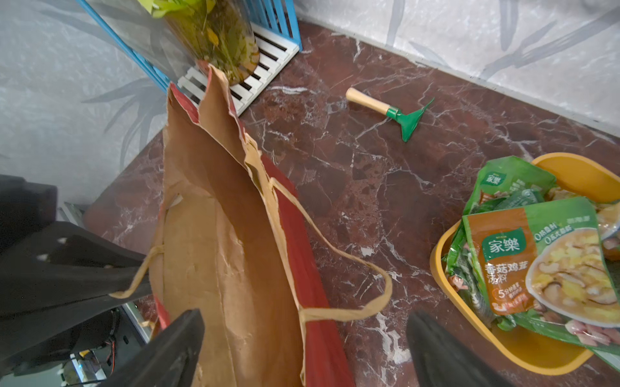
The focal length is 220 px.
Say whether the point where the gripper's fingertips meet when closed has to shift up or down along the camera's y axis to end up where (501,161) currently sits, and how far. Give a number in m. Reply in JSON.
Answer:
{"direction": "up", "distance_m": 0.089}

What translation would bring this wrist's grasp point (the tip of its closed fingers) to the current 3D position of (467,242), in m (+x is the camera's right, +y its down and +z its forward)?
(0.206, 0.005, 0.177)

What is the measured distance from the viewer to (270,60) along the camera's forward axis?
517 mm

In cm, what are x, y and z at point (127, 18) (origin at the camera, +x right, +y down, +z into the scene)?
(-36.2, -34.0, 44.7)

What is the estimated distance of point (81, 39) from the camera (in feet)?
1.364

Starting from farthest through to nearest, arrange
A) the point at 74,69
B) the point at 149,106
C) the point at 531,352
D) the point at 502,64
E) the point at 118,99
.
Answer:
the point at 149,106 → the point at 118,99 → the point at 74,69 → the point at 502,64 → the point at 531,352

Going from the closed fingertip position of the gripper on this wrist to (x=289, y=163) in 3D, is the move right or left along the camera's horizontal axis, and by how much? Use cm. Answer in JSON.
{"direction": "left", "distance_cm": 2.7}

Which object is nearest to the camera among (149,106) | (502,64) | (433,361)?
(433,361)

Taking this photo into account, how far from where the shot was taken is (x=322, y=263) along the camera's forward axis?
36.6 cm

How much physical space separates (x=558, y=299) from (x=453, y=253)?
11.0 cm

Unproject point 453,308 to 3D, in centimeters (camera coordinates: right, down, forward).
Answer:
(21.7, 15.2, 31.2)

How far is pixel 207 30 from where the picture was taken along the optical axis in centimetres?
43.5

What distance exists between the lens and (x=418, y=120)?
407 millimetres

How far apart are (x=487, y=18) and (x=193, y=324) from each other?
0.554 meters

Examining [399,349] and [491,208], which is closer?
[491,208]

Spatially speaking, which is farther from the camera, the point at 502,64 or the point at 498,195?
the point at 502,64

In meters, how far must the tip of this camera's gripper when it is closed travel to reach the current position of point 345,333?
0.281

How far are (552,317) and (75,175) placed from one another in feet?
2.897

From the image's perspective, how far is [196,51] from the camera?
0.468 metres

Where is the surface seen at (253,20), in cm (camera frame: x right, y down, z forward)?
(-12.6, -42.2, 56.2)

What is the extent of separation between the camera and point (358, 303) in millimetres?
336

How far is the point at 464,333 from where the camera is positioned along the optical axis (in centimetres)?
30.1

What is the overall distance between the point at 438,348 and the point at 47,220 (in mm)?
226

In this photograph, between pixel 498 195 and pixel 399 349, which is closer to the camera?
pixel 498 195

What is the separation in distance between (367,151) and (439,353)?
37.2cm

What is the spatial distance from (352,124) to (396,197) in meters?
0.164

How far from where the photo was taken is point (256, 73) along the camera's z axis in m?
0.513
